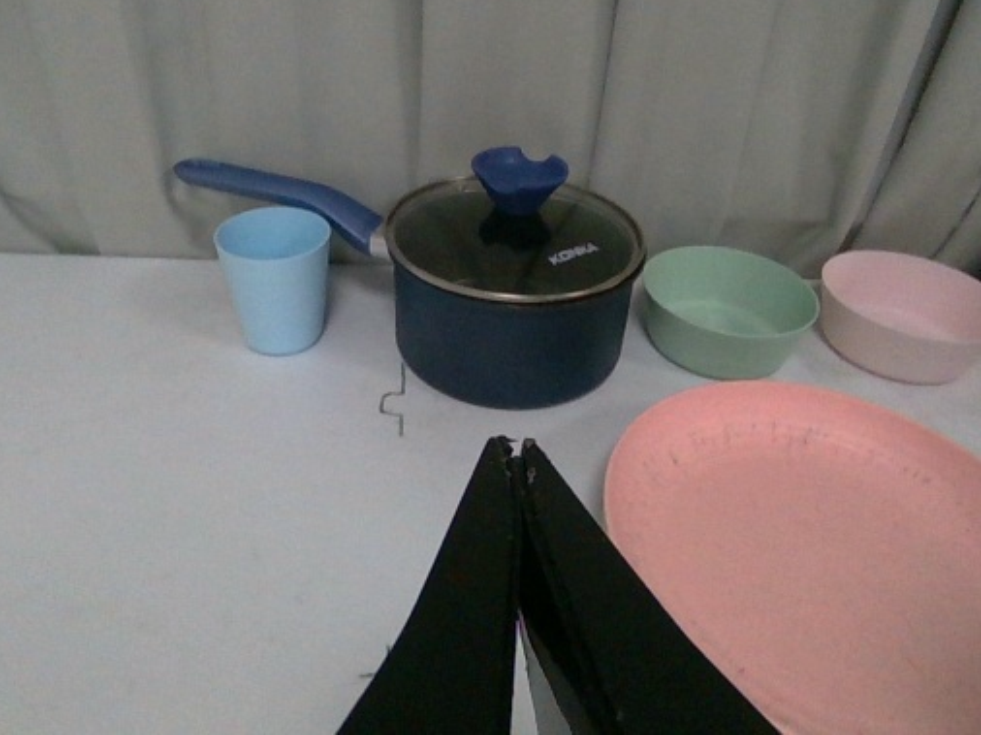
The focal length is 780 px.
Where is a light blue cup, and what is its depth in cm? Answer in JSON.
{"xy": [285, 299], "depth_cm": 51.3}
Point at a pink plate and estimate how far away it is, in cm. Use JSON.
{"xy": [850, 565], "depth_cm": 39.2}
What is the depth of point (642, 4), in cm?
49.7
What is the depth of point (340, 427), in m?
0.485
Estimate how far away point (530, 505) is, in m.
0.083
